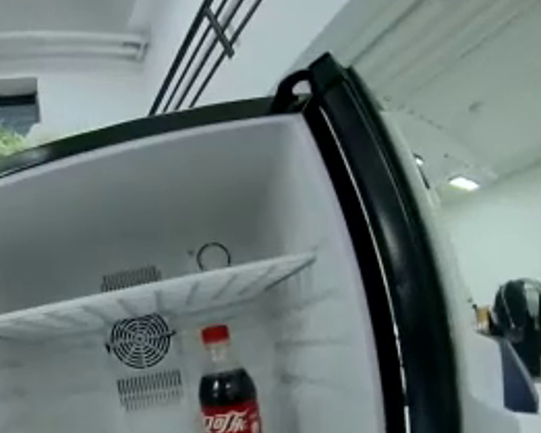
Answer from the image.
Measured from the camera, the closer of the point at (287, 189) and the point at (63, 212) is the point at (63, 212).
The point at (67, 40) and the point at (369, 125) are 444.8 cm apart.
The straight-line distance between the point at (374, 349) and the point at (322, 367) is 7.4 cm.
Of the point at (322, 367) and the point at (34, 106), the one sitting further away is the point at (34, 106).
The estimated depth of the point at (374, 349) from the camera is 24.6 cm.
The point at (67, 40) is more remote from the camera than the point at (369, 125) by 305.5 cm.
